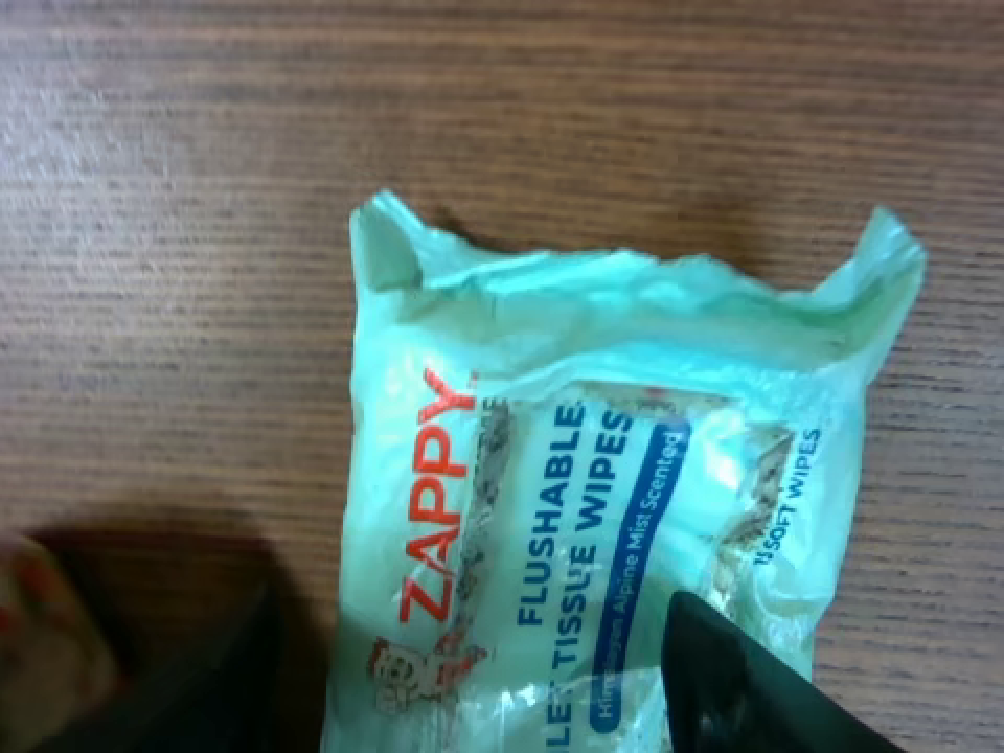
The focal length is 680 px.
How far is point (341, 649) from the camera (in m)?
0.091
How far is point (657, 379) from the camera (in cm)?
8.2
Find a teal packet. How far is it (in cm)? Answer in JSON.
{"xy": [609, 396], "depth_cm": 8.2}
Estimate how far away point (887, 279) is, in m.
0.086
